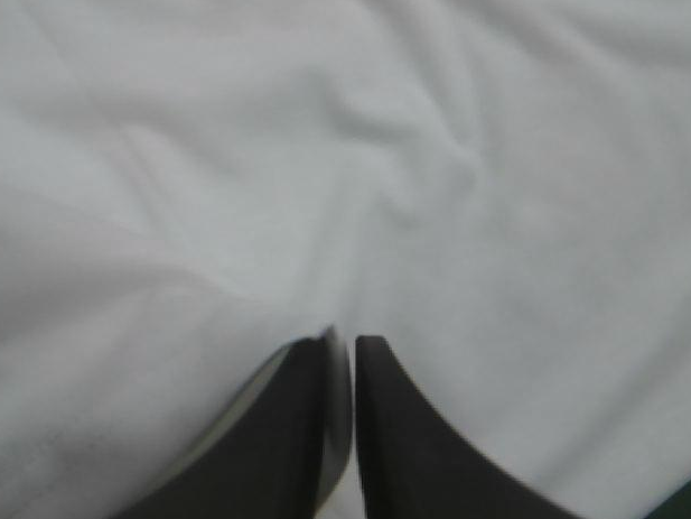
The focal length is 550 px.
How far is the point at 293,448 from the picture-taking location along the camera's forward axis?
0.251 feet

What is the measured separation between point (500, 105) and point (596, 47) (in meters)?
0.047

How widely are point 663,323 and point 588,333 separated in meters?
0.033

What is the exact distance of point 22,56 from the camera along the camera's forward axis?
142 millimetres

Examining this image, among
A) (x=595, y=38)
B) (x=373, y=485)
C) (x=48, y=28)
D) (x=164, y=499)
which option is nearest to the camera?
(x=164, y=499)

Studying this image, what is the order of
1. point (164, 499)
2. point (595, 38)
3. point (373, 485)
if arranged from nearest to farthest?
1. point (164, 499)
2. point (373, 485)
3. point (595, 38)

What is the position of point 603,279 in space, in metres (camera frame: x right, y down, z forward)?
(0.093, 0.007, 0.204)

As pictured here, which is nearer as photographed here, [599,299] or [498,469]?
[498,469]

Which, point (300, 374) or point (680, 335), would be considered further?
point (680, 335)

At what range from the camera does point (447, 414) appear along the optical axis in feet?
0.608

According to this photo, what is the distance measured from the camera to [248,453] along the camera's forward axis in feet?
0.247

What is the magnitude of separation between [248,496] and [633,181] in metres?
0.195

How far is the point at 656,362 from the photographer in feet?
0.699

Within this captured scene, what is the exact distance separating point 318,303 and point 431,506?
109 millimetres

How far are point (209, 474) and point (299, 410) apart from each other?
0.064 feet

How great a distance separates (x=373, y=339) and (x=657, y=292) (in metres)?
0.145

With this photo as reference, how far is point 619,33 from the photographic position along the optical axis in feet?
0.672

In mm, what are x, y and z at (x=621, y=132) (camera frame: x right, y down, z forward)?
(103, -47, 208)

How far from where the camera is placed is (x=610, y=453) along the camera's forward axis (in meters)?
0.205

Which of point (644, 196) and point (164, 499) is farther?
point (644, 196)

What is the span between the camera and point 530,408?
0.194 meters

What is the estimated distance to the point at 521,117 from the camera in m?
0.196

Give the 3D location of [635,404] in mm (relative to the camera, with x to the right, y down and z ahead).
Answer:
(107, 53, 210)
